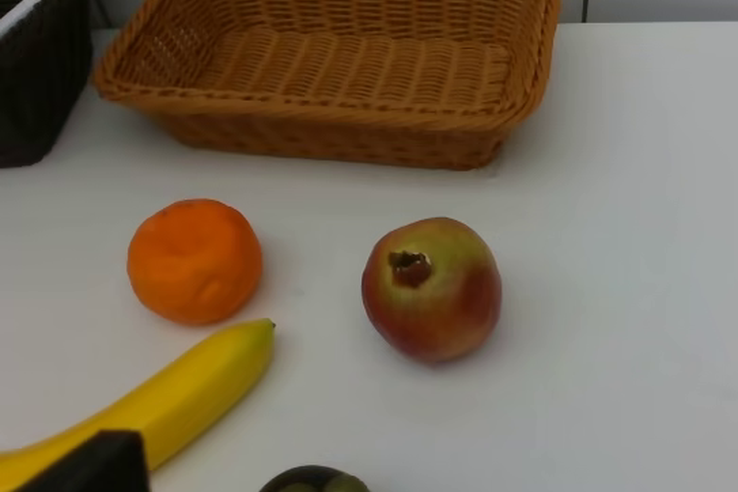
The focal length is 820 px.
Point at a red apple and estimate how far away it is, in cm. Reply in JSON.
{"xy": [430, 276], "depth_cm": 39.6}
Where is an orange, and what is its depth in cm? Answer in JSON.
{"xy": [195, 256], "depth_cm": 45.5}
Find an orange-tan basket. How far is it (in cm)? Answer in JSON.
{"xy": [388, 59], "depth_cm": 64.6}
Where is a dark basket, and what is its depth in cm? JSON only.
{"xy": [46, 52], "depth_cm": 58.4}
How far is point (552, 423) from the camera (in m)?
0.423
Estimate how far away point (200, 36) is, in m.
0.655
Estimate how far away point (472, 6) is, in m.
0.635
